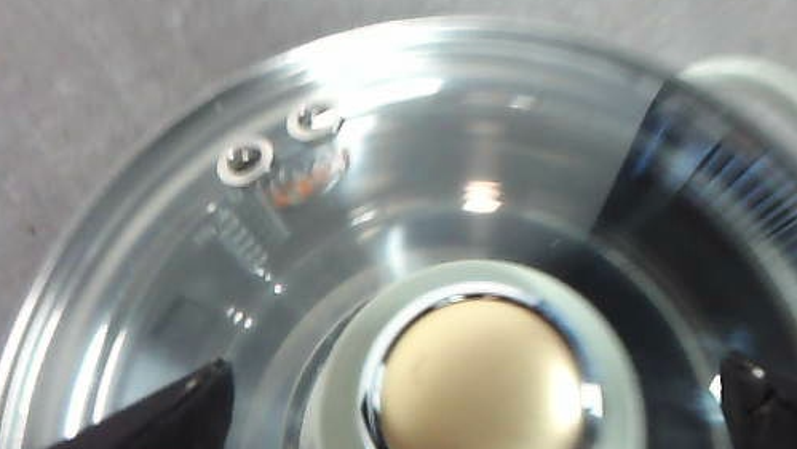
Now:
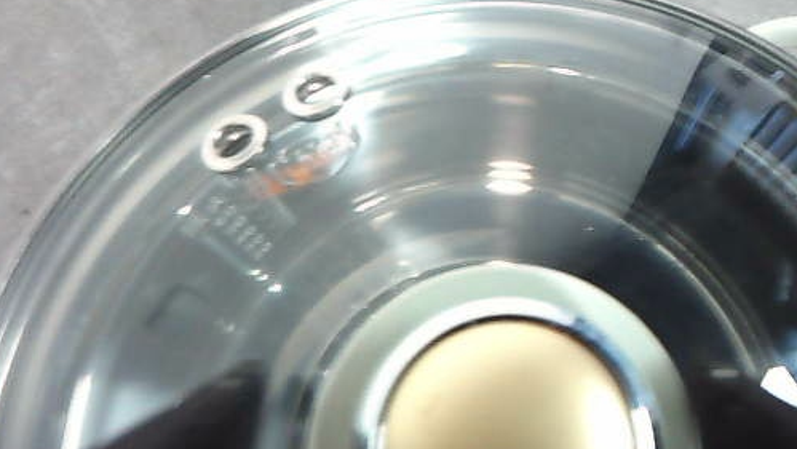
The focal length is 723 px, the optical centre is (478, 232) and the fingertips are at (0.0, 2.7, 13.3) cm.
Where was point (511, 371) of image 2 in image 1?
[483, 337]
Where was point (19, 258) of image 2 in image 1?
[57, 260]
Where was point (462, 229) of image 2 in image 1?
[442, 242]
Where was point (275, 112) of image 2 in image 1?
[278, 137]
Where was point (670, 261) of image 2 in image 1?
[629, 273]
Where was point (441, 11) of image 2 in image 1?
[424, 54]
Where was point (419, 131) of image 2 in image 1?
[403, 156]
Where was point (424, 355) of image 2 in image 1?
[413, 324]
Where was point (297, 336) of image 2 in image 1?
[295, 333]
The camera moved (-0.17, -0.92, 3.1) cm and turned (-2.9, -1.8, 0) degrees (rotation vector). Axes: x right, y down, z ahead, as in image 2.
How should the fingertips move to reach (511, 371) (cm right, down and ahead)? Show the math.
Match in image 1: (483, 337)
Lens distortion: small
Without the rotation = (483, 337) rotated by (2.9, 1.8, 0) degrees = (506, 300)
Shift in y = 300 - 371 = -71 px
Pixels from centre = 300 - 232 = 68 px
Depth = (focal length * move down - pixels from centre * move ahead) / shift = (723 * (-0.92) - 68 * 3.1) / (-71) = (-665.16 - 210.8) / (-71) = -875.96 / (-71) = 12.3 cm
Right of the camera = (x - centre x) * depth / focal length = (511 - 478) * 12.3 / 723 = 0.6 cm
Down from the camera = (y - centre y) * depth / focal length = (371 - 232) * 12.3 / 723 = 2.4 cm
From the fingertips = (right, down, depth) - fingertips = (0.6, 2.4, 12.3) - (0.0, 2.7, 13.3) = (0.6, -0.3, -1.0) cm
Is that point where the fingertips would close? yes
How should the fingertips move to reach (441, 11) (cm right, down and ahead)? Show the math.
Match in image 1: (424, 54)
Lens distortion: small
Without the rotation = (424, 54) rotated by (2.9, 1.8, 0) degrees = (446, 15)
Shift in x = 446 - 441 = 5 px, too small to triangulate
Estimated depth ≈ 19.5 cm
Right of the camera = (x - centre x) * depth / focal length = (441 - 478) * 19.5 / 723 = -1.0 cm
Down from the camera = (y - centre y) * depth / focal length = (11 - 232) * 19.5 / 723 = -6.0 cm
From the fingertips = (right, down, depth) - fingertips = (-1.0, -6.0, 19.5) - (0.0, 2.7, 13.3) = (-1.0, -8.7, 6.2) cm
Is that point where the fingertips would close? no
